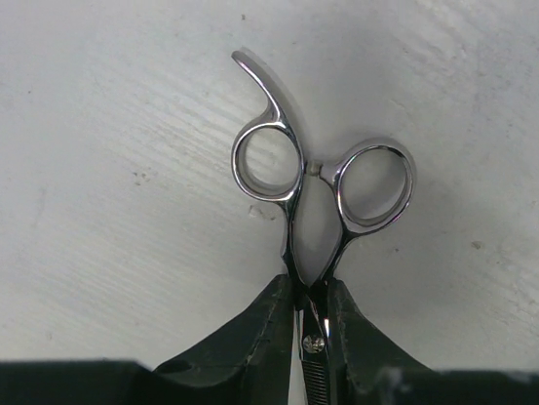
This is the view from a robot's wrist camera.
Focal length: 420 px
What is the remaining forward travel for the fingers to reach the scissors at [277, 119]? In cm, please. 2.6cm
